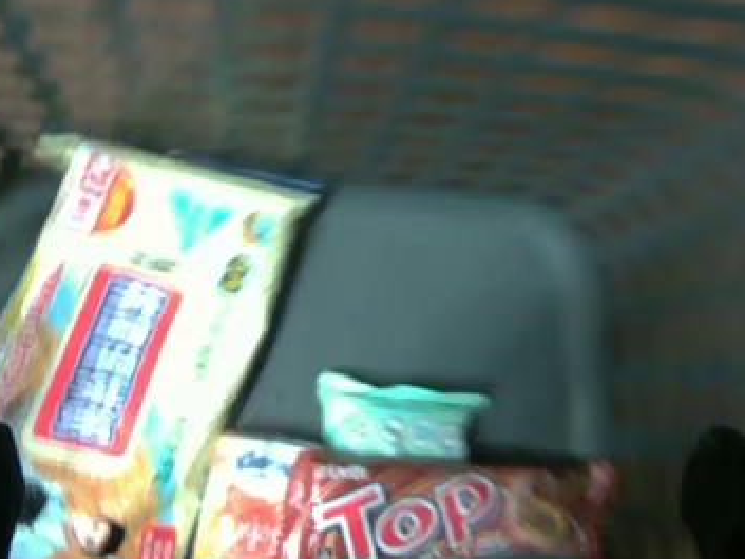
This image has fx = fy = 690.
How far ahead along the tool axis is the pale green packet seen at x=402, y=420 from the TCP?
The pale green packet seen at x=402, y=420 is 19.9cm ahead.

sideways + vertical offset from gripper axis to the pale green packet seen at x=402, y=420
Move the gripper 2.7cm right and 17.3cm down.

